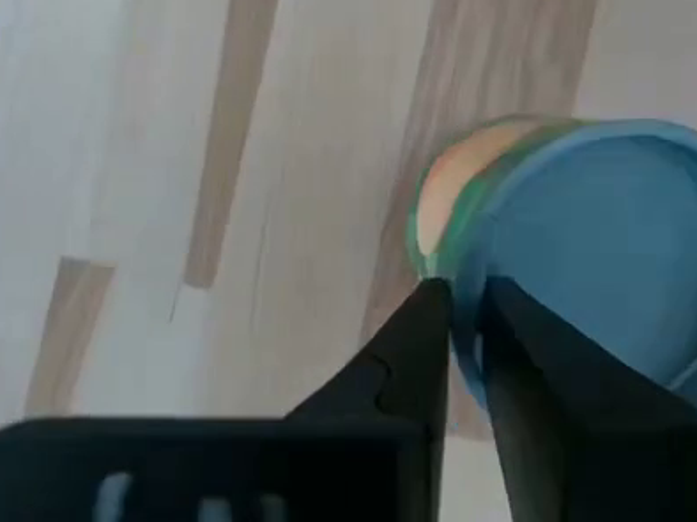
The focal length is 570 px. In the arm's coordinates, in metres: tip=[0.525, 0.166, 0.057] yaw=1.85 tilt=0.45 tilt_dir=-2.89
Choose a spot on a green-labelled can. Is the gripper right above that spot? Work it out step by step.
Green-labelled can: pixel (614, 259)
Where the gripper would land: (448, 290)
Error right in the picture ≈ 0.030 m
Error up in the picture ≈ 0.008 m
Picture right, in the arm's axes = (cos(yaw), sin(yaw)) = (cos(1.85), sin(1.85)) = (-0.276, 0.961)
Picture up, in the arm's axes = (-sin(yaw), cos(yaw)) = (-0.961, -0.276)
Move = error right × picture right + error up × picture up = 0.030 × (-0.276, 0.961) + 0.008 × (-0.961, -0.276) = (-0.016, 0.027) m
New position = tip + move = (0.525, 0.166) + (-0.016, 0.027) = (0.509, 0.193) m
Length of the move = √((-0.016)² + 0.027²) = 0.031 m
Lined up (within 0.02 m)? 0.031 ≥ 0.02, so no
